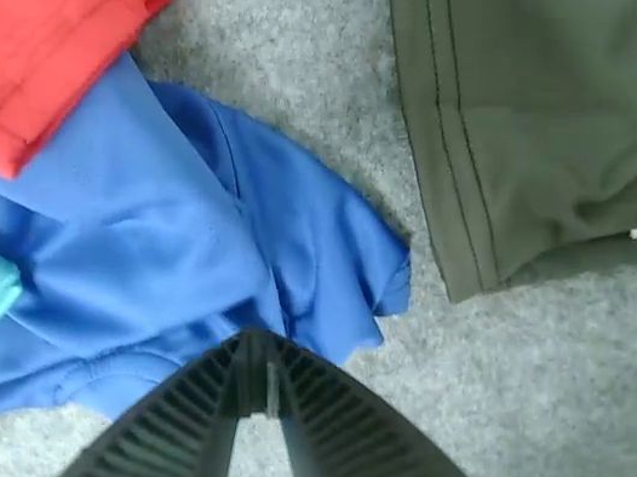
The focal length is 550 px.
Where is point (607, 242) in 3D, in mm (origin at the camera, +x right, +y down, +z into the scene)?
(103, 2, 200)

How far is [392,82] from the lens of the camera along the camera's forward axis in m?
0.19

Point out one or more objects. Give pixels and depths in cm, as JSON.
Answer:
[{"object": "blue shirt", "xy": [154, 239], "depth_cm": 16.5}, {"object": "red shirt", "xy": [21, 33], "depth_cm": 13.4}]

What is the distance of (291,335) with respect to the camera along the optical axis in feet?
0.64

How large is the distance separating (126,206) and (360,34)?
0.327 feet

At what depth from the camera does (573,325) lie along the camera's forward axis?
0.21 m

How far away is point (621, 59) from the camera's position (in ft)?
0.62

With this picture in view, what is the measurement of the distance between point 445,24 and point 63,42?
0.12 m

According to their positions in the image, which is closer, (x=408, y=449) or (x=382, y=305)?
(x=408, y=449)

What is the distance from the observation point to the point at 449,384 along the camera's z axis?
215mm

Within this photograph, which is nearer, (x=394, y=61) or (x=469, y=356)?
(x=394, y=61)

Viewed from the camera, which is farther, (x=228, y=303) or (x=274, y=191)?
(x=274, y=191)

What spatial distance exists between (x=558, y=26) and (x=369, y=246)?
95 millimetres

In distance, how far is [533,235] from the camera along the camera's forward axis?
0.19m

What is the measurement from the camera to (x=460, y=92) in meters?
0.19

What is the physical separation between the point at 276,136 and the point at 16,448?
0.571 feet

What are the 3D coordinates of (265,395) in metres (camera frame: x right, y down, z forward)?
(-0.011, 0.034, 0.118)

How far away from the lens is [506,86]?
18.7 centimetres
